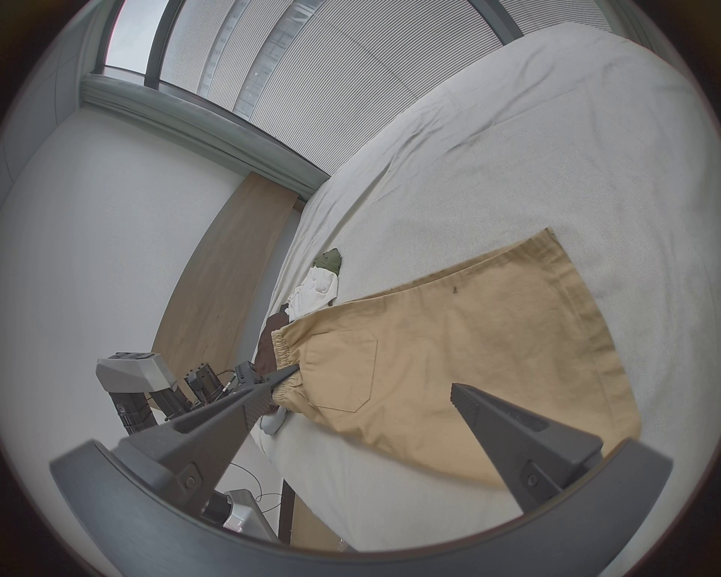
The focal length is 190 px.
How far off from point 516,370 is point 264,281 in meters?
1.127

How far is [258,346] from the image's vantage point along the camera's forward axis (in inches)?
25.84

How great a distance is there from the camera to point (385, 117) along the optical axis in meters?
0.861

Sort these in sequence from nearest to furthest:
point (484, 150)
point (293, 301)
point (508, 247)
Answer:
1. point (508, 247)
2. point (484, 150)
3. point (293, 301)

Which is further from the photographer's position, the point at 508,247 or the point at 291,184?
the point at 291,184

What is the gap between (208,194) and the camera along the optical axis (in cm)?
96.8

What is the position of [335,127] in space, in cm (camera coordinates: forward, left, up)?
(95.1, 14.8, 95.7)

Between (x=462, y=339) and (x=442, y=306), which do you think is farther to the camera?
(x=442, y=306)

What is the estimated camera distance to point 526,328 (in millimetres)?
156

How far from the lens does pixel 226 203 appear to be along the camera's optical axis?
3.227 feet

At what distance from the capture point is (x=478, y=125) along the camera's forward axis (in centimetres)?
30.4

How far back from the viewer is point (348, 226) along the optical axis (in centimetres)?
58.9

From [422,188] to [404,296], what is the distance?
25.2 centimetres

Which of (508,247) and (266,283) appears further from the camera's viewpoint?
(266,283)

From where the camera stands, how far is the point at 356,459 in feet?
0.802

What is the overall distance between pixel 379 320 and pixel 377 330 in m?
0.015

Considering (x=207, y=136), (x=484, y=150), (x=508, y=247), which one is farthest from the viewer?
(x=207, y=136)

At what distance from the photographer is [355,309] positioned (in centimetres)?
32.6

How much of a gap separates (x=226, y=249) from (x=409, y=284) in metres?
1.053

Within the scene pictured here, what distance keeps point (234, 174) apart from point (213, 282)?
2.757ft

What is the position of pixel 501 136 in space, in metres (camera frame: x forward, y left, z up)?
(0.251, -0.262, 0.281)

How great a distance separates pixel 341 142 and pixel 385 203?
904mm

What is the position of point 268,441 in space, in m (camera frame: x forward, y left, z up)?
(0.472, 0.284, -0.472)
